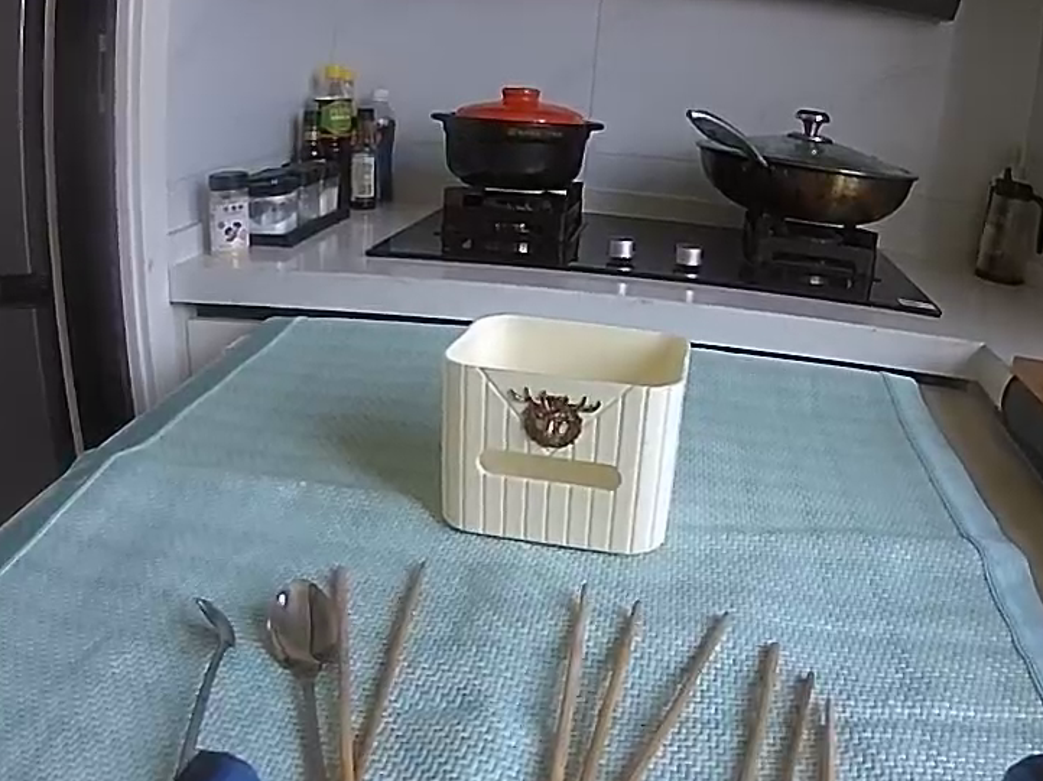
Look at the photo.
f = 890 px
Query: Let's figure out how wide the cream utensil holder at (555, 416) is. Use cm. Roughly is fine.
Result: 16 cm.
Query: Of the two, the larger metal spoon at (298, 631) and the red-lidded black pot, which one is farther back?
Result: The red-lidded black pot.
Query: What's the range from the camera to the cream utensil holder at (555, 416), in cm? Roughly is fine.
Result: 58 cm.
